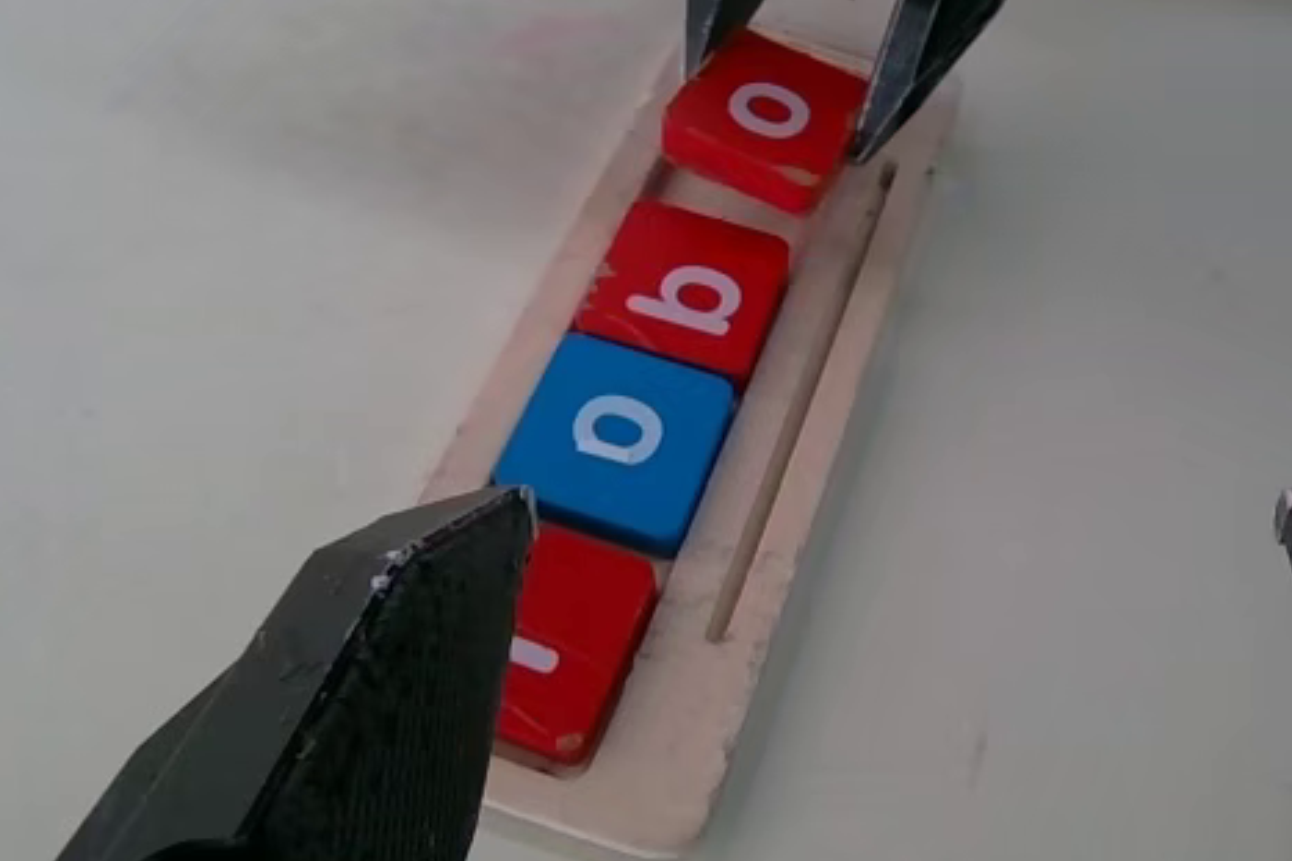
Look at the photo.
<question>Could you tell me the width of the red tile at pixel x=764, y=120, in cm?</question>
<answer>3.0 centimeters.</answer>
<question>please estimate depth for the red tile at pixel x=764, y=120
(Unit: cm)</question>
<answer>19.0 centimeters.</answer>
